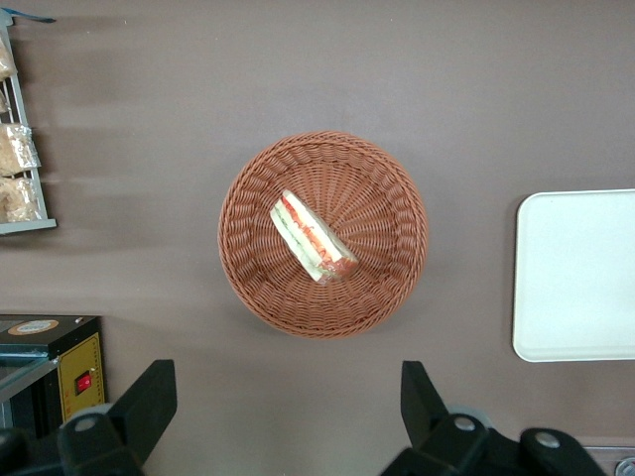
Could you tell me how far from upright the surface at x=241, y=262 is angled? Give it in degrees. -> 31
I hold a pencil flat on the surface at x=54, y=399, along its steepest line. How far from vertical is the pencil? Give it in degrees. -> 18
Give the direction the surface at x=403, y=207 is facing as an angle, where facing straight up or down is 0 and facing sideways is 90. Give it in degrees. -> 62
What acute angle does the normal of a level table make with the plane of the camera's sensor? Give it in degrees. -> 82
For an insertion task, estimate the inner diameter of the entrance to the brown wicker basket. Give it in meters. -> 0.273
